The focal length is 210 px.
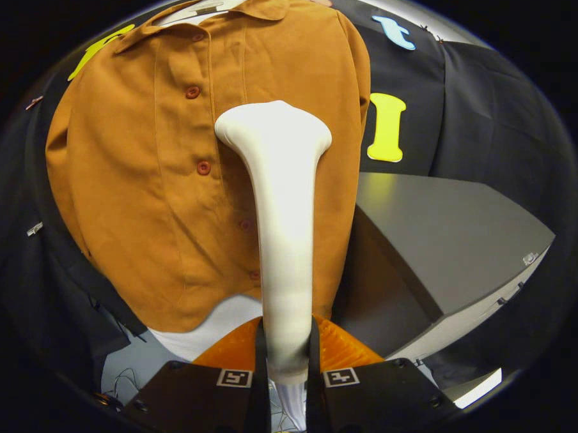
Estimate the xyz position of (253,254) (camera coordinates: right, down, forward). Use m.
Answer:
(-0.041, 0.050, 0.237)

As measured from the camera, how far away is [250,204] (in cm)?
21.3

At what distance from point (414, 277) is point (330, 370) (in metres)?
0.11

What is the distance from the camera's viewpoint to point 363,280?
226mm

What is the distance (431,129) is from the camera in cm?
67.2

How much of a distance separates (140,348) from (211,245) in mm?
1460

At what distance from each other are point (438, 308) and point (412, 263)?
2.08 inches

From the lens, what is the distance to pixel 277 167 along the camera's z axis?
0.13 m

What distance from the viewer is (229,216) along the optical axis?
0.21m

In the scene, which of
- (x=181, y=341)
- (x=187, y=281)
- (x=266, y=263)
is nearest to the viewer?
(x=266, y=263)

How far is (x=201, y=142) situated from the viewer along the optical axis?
7.11 inches

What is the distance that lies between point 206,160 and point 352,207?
0.547ft

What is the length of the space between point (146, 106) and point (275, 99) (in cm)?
13.8

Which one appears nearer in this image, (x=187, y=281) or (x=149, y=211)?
(x=149, y=211)

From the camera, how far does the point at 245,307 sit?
277mm

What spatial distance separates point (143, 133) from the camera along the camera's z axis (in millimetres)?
162

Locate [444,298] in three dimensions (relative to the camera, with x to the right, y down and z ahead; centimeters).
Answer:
(11.4, 6.6, 11.0)

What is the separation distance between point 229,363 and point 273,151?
0.14 metres

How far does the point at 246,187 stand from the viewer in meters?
0.20

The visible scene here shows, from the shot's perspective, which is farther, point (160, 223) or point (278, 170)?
point (160, 223)

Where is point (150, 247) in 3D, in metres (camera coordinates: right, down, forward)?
(-0.175, 0.042, 0.220)

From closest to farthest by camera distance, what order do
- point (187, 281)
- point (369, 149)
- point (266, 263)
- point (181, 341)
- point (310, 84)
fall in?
1. point (266, 263)
2. point (310, 84)
3. point (187, 281)
4. point (181, 341)
5. point (369, 149)

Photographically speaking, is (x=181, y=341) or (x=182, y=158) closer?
(x=182, y=158)
